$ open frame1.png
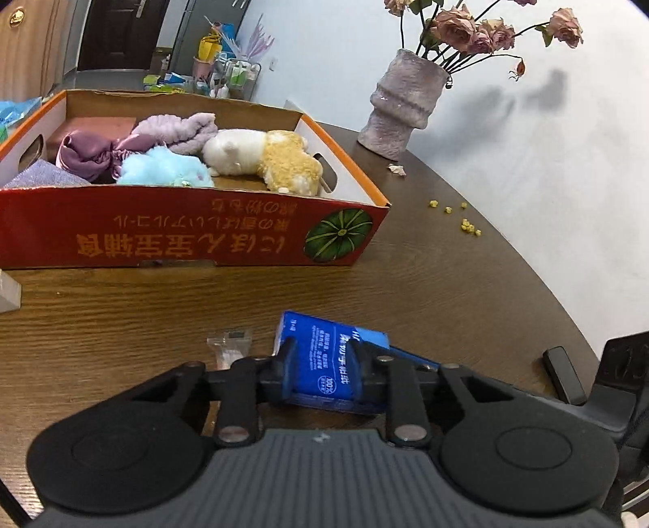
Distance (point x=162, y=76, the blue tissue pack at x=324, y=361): 340.2 centimetres
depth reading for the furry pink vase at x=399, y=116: 54.3 centimetres
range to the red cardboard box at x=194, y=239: 19.2 centimetres
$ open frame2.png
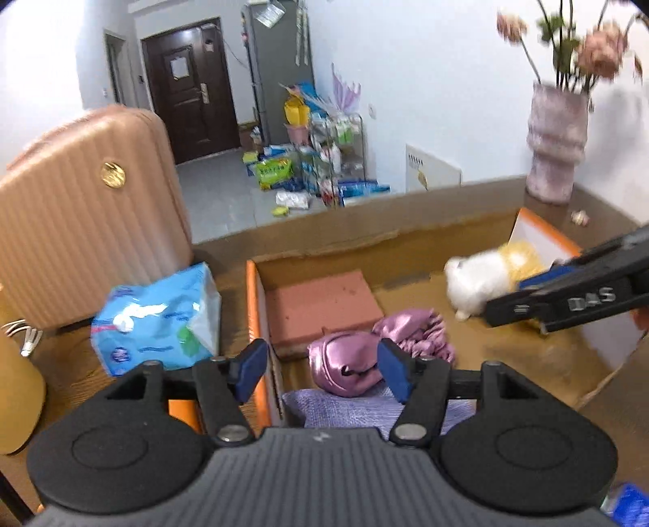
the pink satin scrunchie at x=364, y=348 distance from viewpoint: 21.0 centimetres
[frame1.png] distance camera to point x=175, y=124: 27.1 centimetres
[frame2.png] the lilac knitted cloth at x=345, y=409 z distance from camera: 18.4 centimetres
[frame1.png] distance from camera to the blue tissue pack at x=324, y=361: 15.0 centimetres
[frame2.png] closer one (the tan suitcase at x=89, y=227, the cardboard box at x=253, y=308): The cardboard box
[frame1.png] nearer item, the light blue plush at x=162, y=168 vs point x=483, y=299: The light blue plush at x=162, y=168
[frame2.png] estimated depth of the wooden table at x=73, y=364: 27.1 centimetres
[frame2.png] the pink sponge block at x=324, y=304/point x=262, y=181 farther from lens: Point x=262, y=181
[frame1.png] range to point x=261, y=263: 23.8 centimetres
